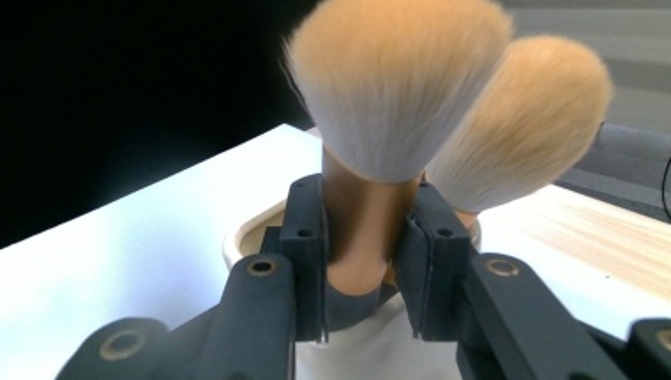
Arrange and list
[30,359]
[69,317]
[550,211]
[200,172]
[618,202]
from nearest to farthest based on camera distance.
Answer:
1. [30,359]
2. [69,317]
3. [550,211]
4. [200,172]
5. [618,202]

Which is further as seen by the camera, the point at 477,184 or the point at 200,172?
the point at 200,172

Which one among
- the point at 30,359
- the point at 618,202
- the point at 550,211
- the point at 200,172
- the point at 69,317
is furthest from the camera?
the point at 618,202

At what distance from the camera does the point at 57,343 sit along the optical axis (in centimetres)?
26.2

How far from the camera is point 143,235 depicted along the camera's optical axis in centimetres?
35.3

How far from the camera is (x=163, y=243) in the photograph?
340 millimetres

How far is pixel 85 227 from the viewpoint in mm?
380

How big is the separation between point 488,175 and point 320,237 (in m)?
0.052

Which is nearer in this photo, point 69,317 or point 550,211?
point 69,317

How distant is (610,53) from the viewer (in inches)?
43.06

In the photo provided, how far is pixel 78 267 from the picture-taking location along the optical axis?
0.328m

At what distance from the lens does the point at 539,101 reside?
9.3cm

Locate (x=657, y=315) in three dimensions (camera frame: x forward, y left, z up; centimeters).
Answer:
(21.5, -17.6, -6.8)

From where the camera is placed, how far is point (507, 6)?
4.053 feet

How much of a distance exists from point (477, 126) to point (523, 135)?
11mm

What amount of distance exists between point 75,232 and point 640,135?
5.822 ft

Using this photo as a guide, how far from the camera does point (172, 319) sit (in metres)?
0.265

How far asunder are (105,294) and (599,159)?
5.291 ft

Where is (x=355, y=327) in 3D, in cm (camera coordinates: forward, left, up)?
(8.9, -0.5, -3.2)

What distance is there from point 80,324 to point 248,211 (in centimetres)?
15.5

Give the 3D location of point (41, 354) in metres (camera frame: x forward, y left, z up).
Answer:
(0.256, 0.201, -0.112)

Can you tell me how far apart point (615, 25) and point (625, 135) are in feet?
1.964

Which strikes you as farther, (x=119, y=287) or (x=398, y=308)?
(x=119, y=287)
